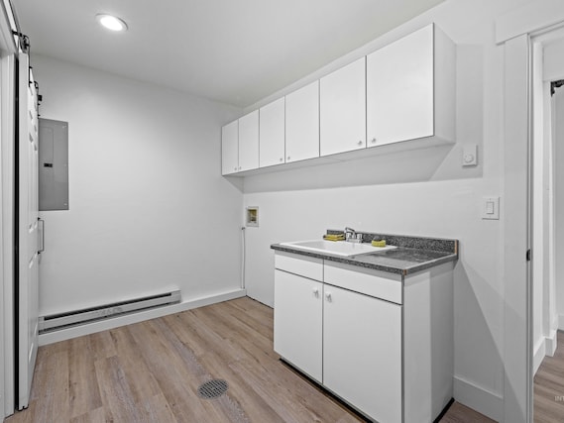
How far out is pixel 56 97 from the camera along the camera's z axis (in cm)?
267

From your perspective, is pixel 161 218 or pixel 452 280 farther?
pixel 161 218

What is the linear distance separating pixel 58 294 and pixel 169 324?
3.25 feet

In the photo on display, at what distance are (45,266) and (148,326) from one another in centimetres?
102

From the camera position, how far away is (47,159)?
263 cm

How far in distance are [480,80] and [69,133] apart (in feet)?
10.6

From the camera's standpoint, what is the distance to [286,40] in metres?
2.28

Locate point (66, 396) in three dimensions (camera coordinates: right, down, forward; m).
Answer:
(-1.32, 1.14, 1.87)

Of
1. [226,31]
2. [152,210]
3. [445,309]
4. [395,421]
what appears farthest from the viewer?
[152,210]

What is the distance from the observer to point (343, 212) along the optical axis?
8.24 feet

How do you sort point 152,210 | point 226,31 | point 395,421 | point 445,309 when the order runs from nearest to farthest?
point 395,421, point 445,309, point 226,31, point 152,210

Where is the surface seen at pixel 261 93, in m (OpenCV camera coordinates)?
(-0.23, -1.35, 3.39)

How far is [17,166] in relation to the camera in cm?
170

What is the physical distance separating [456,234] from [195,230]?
268 cm

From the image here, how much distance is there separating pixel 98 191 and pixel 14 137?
1.24 m

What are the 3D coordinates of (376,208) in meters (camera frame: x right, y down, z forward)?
(0.72, -0.02, 2.23)

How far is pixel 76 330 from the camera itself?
268 cm

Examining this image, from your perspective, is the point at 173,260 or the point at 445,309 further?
the point at 173,260

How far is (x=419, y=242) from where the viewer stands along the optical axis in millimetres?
1924

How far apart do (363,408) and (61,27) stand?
10.4ft

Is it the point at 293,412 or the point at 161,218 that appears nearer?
the point at 293,412

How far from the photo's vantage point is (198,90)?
10.8ft

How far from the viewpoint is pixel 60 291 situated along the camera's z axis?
2.72m
